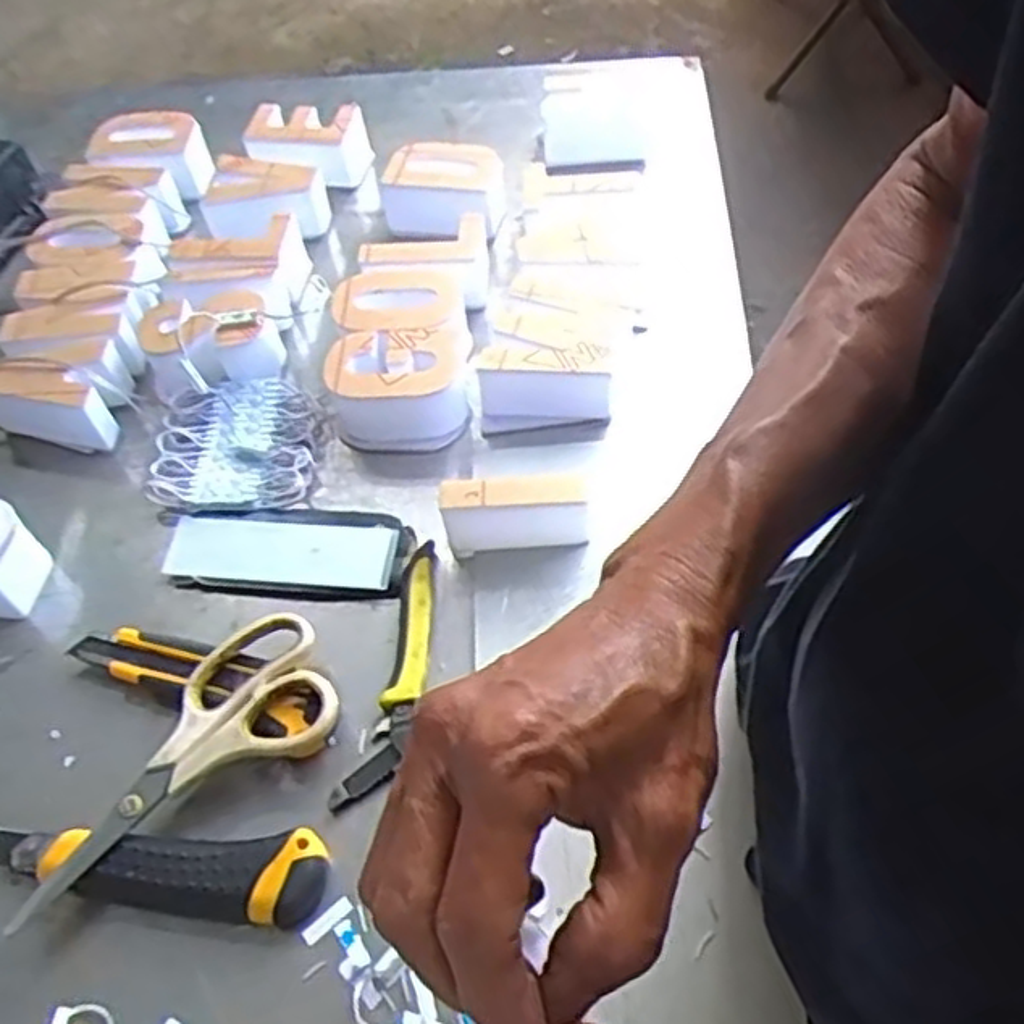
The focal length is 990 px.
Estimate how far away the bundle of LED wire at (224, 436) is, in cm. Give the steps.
Endpoints: (156, 442), (323, 442)
Actual span ≈ 10.5 cm
Apparent span = 323 - 156 = 167 px
Distance = focal length * actual span / apparent span = 990 * 10.5 / 167 = 62.2 cm
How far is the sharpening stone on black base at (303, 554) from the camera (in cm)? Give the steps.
Endpoints: (167, 548), (408, 558)
Actual span ≈ 14.1 cm
Apparent span = sqrt((408 - 167)^2 + (558 - 548)^2) = 241 px
Distance = focal length * actual span / apparent span = 990 * 14.1 / 241 = 57.9 cm
